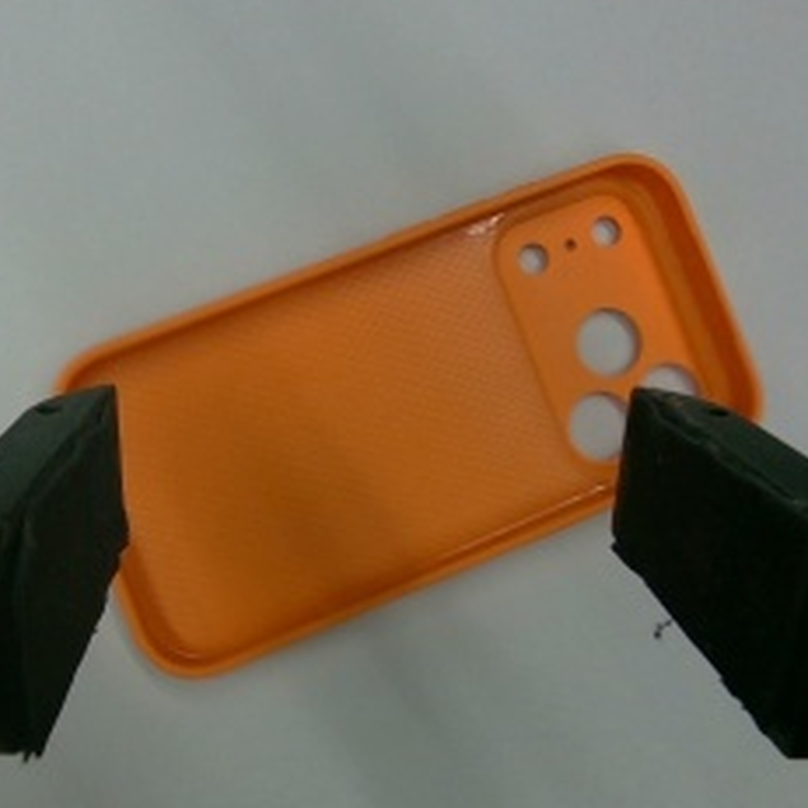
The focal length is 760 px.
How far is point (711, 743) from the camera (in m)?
0.18
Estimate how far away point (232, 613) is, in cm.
17.1
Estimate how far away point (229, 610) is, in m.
0.17
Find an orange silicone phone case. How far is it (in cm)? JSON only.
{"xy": [351, 456], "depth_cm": 17.6}
